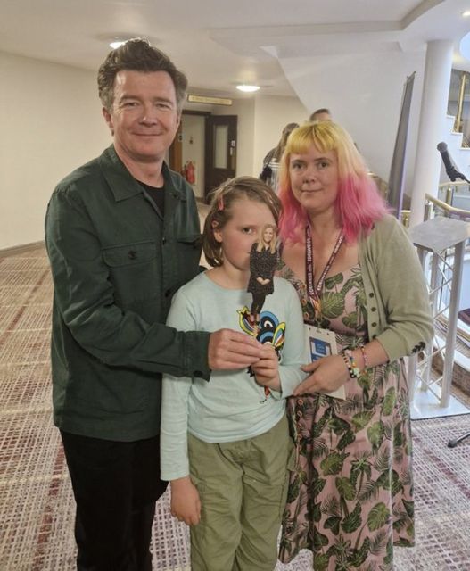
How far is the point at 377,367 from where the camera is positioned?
1241mm

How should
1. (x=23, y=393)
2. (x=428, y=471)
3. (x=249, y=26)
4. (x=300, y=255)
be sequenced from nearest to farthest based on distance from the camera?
(x=300, y=255) → (x=428, y=471) → (x=23, y=393) → (x=249, y=26)

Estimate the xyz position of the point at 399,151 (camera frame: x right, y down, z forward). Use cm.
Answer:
(111, -91, 319)

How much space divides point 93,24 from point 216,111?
7286 millimetres

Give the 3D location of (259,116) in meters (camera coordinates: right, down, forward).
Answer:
(0.53, -3.59, 10.03)

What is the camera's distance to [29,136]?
634 centimetres

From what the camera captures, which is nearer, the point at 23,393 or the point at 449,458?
the point at 449,458

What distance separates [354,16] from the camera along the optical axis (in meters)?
4.05

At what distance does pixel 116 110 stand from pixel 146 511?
1.06 meters

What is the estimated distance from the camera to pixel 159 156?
3.50 ft

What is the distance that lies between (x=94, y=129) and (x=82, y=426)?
23.6 feet

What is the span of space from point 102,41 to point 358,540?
540 centimetres

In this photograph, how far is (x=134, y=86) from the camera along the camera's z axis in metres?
0.99

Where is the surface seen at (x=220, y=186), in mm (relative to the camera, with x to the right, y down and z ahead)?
(-33, -225, 1079)

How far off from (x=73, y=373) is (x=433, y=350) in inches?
112

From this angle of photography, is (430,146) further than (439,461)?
Yes

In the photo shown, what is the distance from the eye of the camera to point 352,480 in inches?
48.9

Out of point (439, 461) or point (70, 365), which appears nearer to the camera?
point (70, 365)

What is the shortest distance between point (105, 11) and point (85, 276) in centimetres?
385

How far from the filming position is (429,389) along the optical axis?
2926mm

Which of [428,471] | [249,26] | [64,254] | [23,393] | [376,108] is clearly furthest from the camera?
[376,108]

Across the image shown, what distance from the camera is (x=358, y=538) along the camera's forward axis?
1.25m

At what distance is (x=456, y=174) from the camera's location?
3475mm
